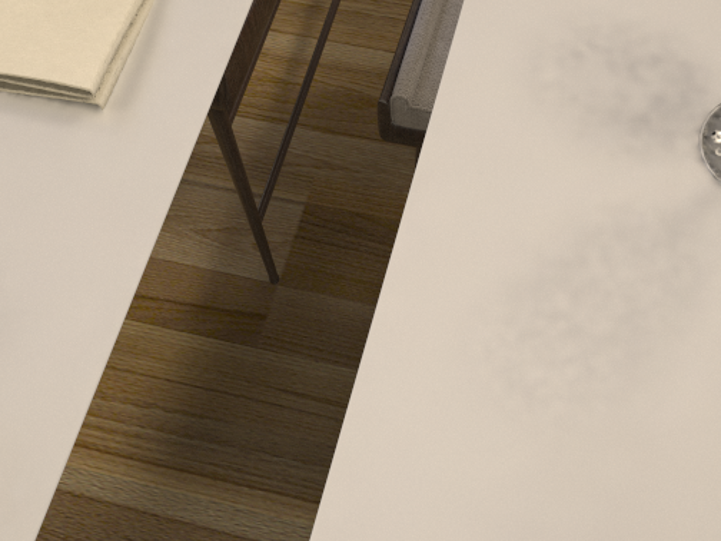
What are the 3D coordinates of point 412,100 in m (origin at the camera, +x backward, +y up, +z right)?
(-1.21, 0.16, 0.05)

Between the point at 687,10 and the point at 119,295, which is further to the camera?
the point at 687,10

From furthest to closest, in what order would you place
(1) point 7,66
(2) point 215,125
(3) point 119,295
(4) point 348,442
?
(2) point 215,125, (1) point 7,66, (3) point 119,295, (4) point 348,442

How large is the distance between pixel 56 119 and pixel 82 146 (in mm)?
32

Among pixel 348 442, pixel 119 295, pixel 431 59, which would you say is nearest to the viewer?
pixel 348 442

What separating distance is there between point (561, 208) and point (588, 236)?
27 millimetres

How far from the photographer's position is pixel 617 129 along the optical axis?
33.2 inches

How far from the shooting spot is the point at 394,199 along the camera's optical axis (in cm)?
171

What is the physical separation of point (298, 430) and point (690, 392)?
0.87m

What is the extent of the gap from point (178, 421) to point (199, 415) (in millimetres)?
27

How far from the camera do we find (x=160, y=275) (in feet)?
5.52

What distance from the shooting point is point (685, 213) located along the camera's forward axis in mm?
810

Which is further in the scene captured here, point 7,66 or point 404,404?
point 7,66

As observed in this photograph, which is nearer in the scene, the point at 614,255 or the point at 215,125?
the point at 614,255

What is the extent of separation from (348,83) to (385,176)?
0.17m

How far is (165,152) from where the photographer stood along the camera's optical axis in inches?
33.8

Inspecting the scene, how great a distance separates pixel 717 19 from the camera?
879 millimetres

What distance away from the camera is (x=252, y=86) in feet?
5.95

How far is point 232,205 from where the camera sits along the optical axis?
172cm

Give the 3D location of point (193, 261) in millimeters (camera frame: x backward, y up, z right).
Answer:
(-1689, 13, -220)

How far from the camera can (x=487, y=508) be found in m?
0.73

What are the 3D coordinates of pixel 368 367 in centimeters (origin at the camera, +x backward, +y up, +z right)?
(-78, -6, 0)

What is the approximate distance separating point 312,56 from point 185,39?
2.52 ft
